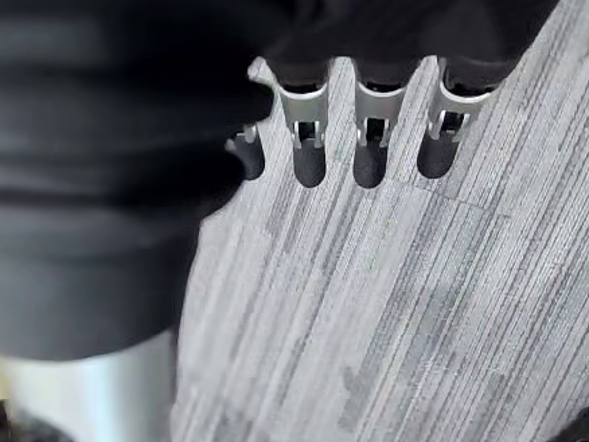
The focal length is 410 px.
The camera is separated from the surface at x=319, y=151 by 168 mm.
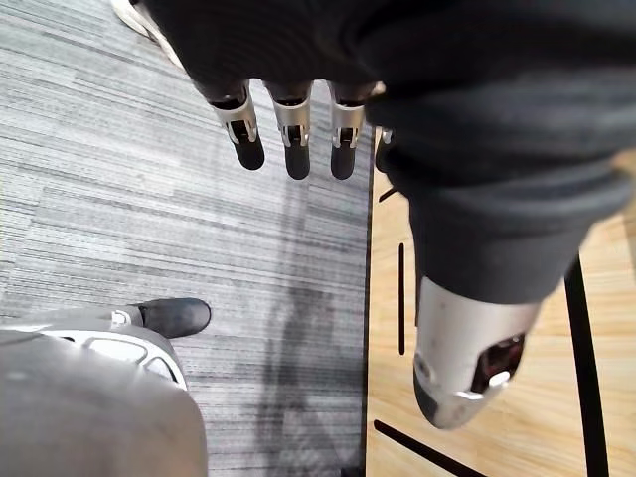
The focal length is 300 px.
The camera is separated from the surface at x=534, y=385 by 304 mm.
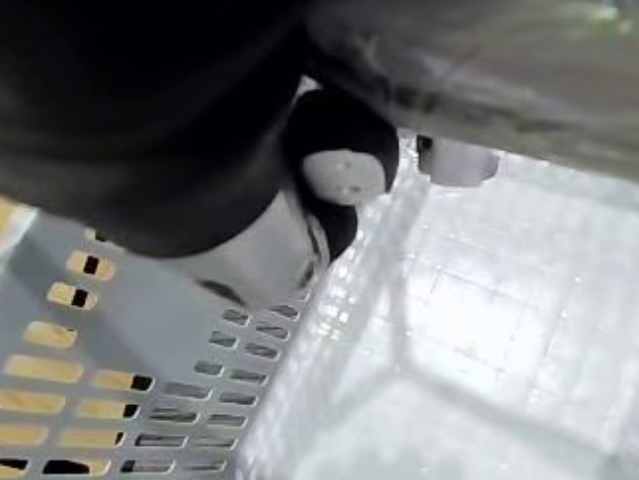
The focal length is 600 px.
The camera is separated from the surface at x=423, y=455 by 336 mm.
